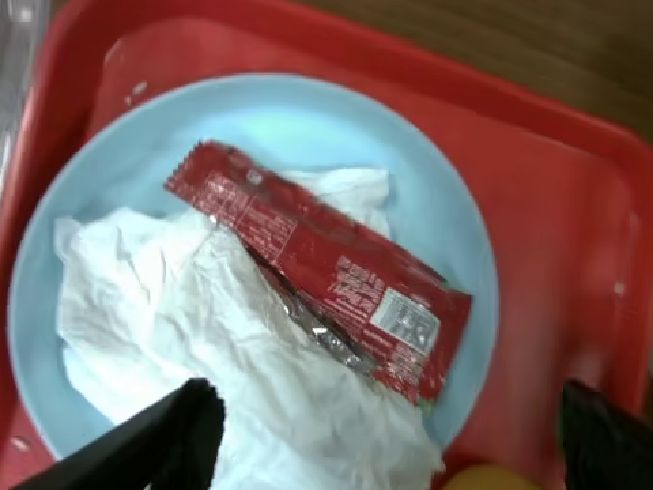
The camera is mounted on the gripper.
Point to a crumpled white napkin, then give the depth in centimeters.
x=187, y=327, 17 centimetres
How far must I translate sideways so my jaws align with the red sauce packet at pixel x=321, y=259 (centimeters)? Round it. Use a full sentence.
Laterally, the red sauce packet at pixel x=321, y=259 lies away from the gripper tips by 3 centimetres to the left.
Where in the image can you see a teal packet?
This photo doesn't show any teal packet.
